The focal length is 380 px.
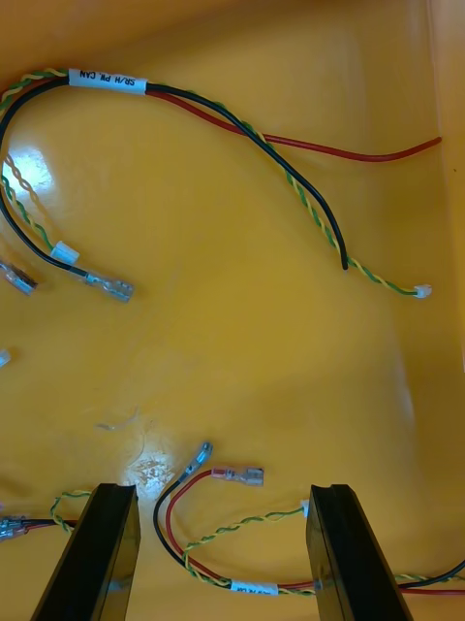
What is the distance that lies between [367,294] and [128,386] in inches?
3.91

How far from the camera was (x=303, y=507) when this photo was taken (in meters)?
0.173

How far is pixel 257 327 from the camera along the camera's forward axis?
0.145 meters

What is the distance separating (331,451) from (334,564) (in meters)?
0.089

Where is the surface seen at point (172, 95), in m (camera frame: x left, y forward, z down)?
(0.016, 0.121, -0.068)

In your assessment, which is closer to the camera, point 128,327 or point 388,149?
point 388,149

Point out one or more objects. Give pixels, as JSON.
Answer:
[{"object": "cables", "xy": [232, 527]}]

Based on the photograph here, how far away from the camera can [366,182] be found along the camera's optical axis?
12.9 cm

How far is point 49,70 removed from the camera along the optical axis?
0.116 metres

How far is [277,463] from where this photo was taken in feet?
0.542

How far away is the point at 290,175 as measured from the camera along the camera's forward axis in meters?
0.127

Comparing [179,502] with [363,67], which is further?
[179,502]

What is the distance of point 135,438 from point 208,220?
9.5 cm

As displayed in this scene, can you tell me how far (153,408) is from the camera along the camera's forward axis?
15.7 centimetres

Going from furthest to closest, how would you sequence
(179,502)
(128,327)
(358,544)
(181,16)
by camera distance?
(179,502) → (128,327) → (181,16) → (358,544)

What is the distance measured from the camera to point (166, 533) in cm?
17.8

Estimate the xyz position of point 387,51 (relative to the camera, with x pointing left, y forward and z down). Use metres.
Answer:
(-0.050, 0.117, -0.080)

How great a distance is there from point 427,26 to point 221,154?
7.2cm
